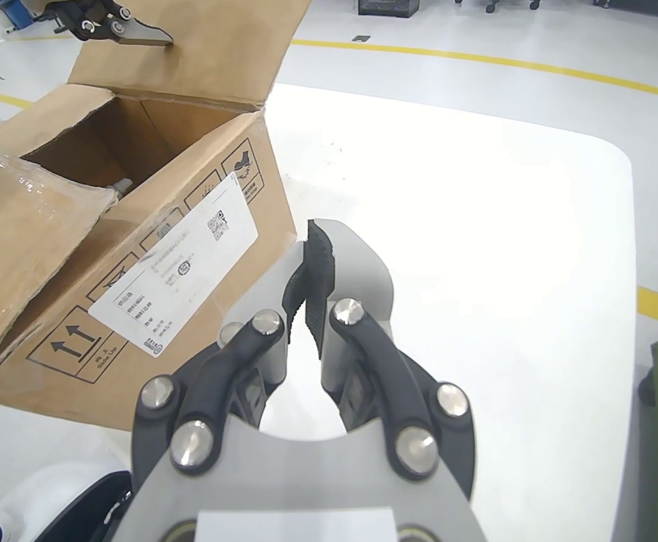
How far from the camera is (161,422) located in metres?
0.065

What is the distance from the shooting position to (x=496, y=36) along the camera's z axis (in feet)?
6.208

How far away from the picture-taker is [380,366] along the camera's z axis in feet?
0.248

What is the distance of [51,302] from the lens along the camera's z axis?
0.463 ft

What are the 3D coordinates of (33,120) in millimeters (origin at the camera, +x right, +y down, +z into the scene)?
(-312, -157, 268)

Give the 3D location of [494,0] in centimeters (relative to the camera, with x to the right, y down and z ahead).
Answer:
(130.6, -210.2, 208.7)

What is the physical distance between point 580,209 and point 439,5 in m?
2.990

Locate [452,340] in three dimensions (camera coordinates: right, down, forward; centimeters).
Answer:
(10.9, 6.2, 27.4)

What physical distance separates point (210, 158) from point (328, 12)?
3.140 m

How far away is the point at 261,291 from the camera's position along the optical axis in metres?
0.099

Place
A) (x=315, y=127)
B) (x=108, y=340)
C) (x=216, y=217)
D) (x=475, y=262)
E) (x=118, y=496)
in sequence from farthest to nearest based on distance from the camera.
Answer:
(x=118, y=496), (x=315, y=127), (x=475, y=262), (x=216, y=217), (x=108, y=340)

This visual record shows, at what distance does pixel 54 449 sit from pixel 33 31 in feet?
19.877

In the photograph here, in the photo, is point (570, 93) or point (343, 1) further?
point (343, 1)

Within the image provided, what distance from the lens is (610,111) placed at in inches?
54.39

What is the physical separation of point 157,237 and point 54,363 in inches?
3.37

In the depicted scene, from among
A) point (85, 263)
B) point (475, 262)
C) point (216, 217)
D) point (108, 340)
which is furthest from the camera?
point (475, 262)

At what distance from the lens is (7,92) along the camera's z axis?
7.667 ft

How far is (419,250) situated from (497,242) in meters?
0.084

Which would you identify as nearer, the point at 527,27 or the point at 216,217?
the point at 216,217

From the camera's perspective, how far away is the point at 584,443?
224 mm

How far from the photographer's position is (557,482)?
214mm

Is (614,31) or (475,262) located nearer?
(475,262)

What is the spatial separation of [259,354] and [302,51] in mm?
2551
